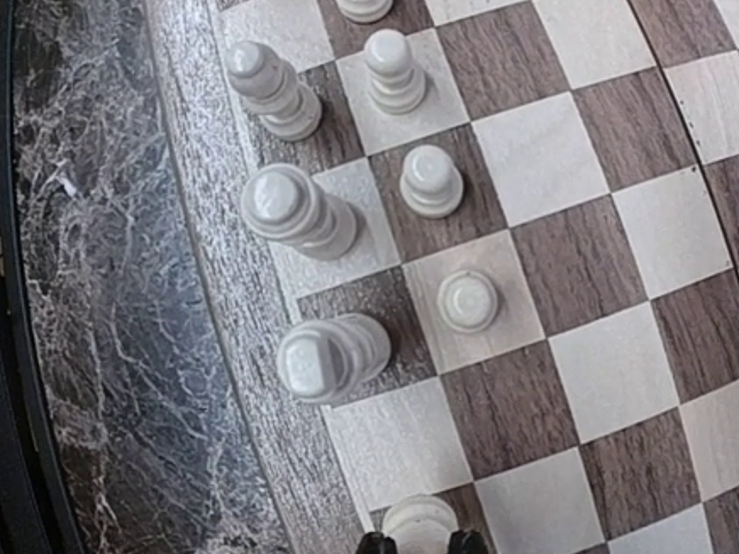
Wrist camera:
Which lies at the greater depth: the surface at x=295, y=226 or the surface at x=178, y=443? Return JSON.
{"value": "surface at x=178, y=443"}
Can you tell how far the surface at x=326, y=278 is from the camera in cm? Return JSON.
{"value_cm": 15.5}
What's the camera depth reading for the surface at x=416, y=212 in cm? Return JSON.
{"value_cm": 14.7}
